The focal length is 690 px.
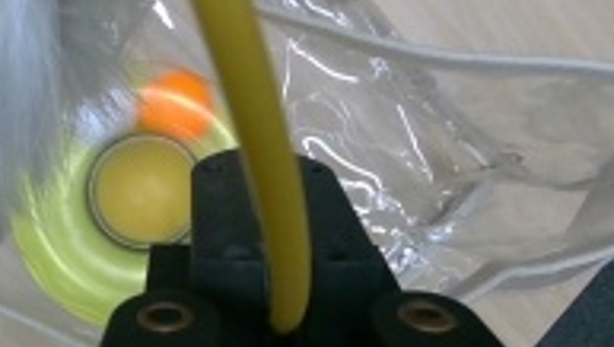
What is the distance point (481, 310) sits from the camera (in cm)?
44.3

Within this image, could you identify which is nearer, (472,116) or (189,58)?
(189,58)

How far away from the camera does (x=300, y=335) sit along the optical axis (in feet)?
0.27

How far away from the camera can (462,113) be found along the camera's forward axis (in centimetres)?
43.3

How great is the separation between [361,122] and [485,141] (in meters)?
0.08

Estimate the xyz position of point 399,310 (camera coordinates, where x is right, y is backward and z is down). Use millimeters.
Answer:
(9, -77, 15)

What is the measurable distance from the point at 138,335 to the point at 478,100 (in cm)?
38.9

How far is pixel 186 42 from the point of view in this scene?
1.235ft

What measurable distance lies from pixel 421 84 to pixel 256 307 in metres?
0.35

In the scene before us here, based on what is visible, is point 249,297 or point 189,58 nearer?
point 249,297

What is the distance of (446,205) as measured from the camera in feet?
1.42

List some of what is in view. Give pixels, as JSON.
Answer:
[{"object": "yellow cord", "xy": [224, 23]}, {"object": "yellow-green ring", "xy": [55, 246]}, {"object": "orange ball", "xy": [179, 103]}, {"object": "white feather tuft", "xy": [1, 87]}]

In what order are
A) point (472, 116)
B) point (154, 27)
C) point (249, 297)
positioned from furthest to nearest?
1. point (472, 116)
2. point (154, 27)
3. point (249, 297)

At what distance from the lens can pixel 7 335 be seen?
13.93 inches

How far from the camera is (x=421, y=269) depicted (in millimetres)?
425

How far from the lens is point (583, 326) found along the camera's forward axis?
1261 mm

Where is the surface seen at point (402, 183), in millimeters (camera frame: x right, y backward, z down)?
(54, -423, 5)

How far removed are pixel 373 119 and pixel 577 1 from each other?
0.15 meters
